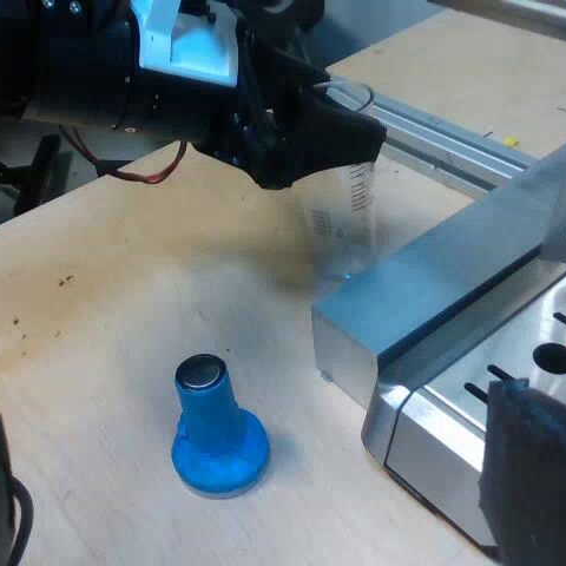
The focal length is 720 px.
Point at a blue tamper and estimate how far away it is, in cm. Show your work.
Pixel: (221, 447)
Edge pixels: (178, 426), (262, 426)
Span in pixels = 262 - 178 = 84 px
Actual span ≈ 4.4 cm
Distance = focal length · actual span / span in pixels = 720 · 4.4 / 84 = 37.7 cm
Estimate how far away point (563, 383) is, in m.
0.318
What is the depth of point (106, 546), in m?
0.356
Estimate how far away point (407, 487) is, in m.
0.353
